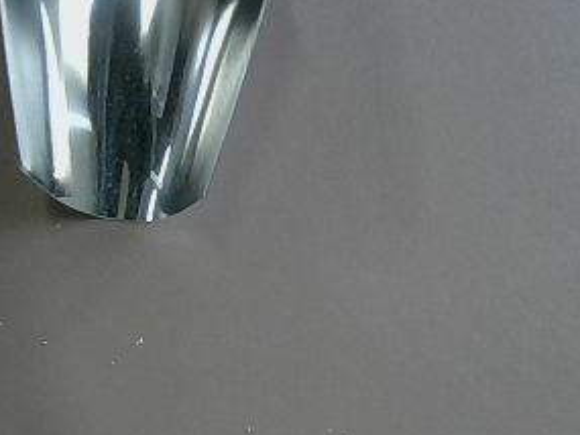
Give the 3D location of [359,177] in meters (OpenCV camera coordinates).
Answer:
(0.027, -0.015, 0.365)

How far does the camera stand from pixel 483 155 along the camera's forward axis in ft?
1.209

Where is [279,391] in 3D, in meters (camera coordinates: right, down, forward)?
(-0.004, 0.067, 0.358)

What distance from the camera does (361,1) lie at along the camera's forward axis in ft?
1.212

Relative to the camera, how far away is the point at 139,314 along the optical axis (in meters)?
0.357

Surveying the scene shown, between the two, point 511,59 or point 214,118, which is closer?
point 214,118

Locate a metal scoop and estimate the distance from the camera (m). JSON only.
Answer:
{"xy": [133, 17], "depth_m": 0.339}

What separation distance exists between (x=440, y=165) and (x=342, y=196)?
1.56 inches

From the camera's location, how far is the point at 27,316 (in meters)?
0.354

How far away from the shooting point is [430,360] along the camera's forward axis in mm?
363

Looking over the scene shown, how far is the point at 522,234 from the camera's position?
1.207 ft

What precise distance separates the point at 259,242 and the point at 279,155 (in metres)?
0.035

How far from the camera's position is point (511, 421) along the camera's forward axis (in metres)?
0.363

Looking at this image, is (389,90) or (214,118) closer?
(214,118)

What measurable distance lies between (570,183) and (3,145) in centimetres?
21.9

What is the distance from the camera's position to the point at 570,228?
1.211 feet

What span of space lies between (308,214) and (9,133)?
0.118 meters
